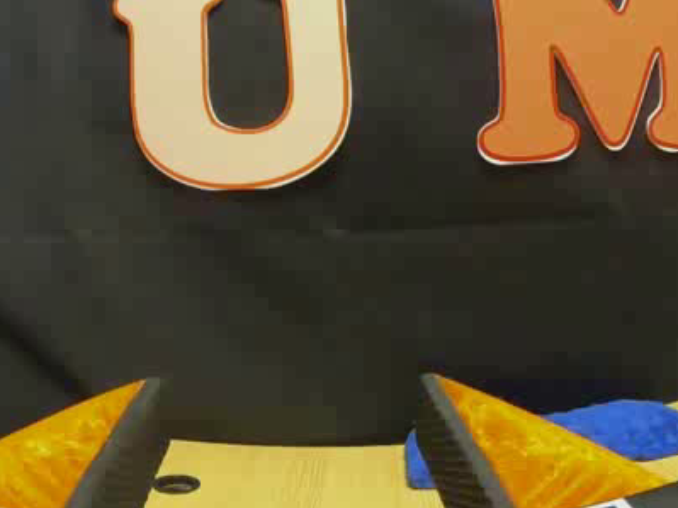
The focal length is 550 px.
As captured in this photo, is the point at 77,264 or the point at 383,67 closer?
the point at 383,67

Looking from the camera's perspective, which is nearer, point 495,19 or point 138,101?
point 495,19

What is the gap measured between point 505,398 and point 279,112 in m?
0.48

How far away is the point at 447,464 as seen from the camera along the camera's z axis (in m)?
0.12

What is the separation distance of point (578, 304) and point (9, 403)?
2.491ft

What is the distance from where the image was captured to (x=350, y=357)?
0.65m

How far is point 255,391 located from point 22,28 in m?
0.64

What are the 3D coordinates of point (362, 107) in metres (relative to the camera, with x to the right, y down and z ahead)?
(0.028, -0.183, 0.582)

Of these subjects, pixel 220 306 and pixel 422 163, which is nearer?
pixel 422 163

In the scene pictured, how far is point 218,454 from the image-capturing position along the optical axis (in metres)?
0.67

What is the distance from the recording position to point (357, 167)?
59.5 centimetres

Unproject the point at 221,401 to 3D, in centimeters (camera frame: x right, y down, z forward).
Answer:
(-14.7, 22.5, 68.1)

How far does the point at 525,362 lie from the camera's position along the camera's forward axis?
2.048ft

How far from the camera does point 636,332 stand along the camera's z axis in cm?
59.7

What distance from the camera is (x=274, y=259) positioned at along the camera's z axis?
62.8 cm

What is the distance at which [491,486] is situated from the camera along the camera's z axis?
99mm

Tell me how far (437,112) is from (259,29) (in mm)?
241

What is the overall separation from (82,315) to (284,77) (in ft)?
1.40

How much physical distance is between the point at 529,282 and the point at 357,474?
0.33 m

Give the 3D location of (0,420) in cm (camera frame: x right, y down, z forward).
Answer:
(-47.1, 30.1, 64.7)

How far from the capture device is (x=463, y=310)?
0.62m
